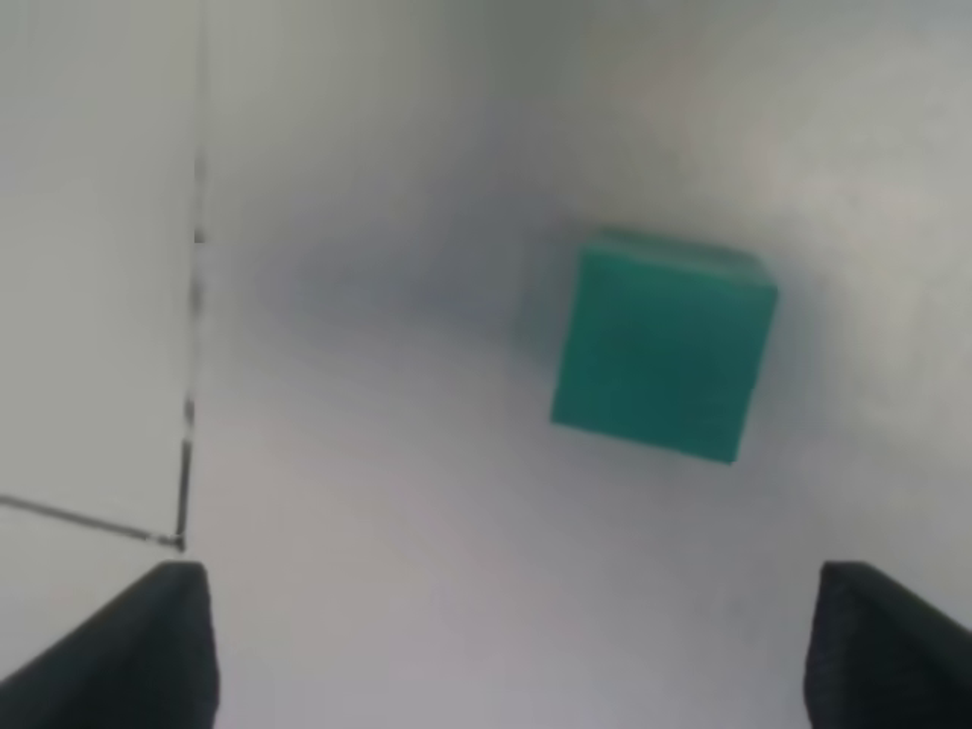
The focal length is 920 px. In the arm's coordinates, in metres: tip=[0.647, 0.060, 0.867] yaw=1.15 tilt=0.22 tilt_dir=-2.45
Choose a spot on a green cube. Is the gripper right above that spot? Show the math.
Green cube: at (664, 347)
Spot straight below the gripper: (580, 399)
Offset right in the image ≈ 0.017 m
Offset up in the image ≈ 0.012 m
Image right, in the arm's axes = (cos(yaw), sin(yaw)) = (cos(1.15), sin(1.15)) = (0.408, 0.913)
Image up, in the arm's axes = (-sin(yaw), cos(yaw)) = (-0.913, 0.408)
Move = offset right × image right + offset up × image up = 0.017 × (0.408, 0.913) + 0.012 × (-0.913, 0.408) = (-0.004, 0.020) m
Goal = tip + move = (0.647, 0.060) + (-0.004, 0.020) = (0.643, 0.080) m
Distance to move = √((-0.004)² + 0.020²) = 0.02040 m
Lined up (within 0.02 m)? 0.02040 ≥ 0.02, so no
